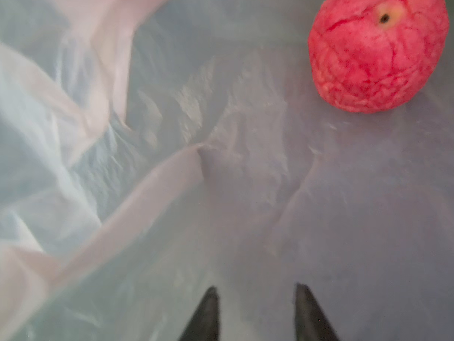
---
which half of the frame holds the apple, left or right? right
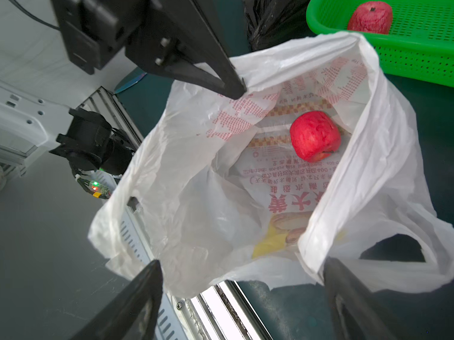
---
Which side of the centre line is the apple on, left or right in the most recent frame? right
